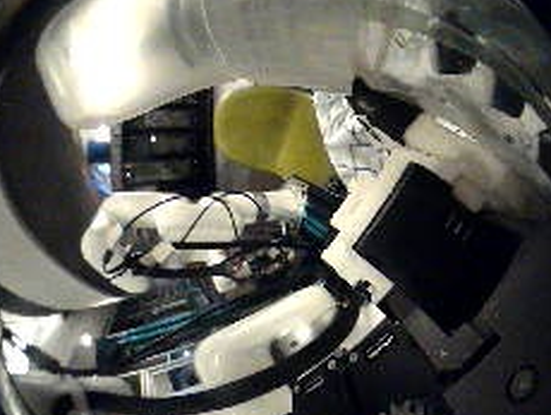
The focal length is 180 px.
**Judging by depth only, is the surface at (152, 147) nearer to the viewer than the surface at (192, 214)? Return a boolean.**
False

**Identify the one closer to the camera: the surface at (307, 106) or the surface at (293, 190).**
The surface at (293, 190)

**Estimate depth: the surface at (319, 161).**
1042 mm

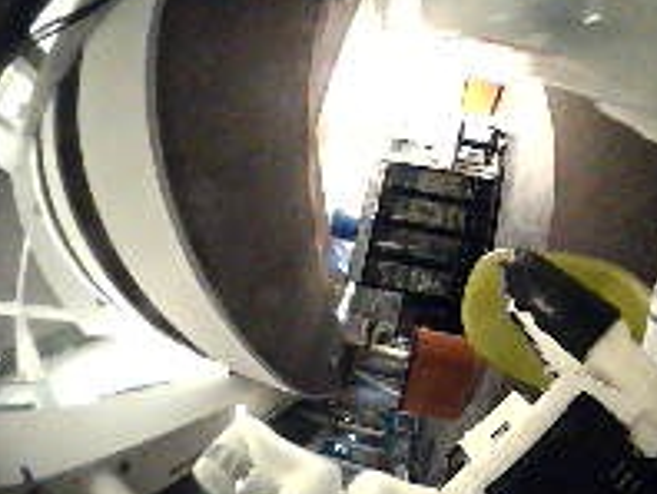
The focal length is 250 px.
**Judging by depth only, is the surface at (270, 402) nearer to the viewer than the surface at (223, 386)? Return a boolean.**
False

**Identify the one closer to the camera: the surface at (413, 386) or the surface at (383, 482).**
The surface at (383, 482)

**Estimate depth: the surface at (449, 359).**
2212 mm

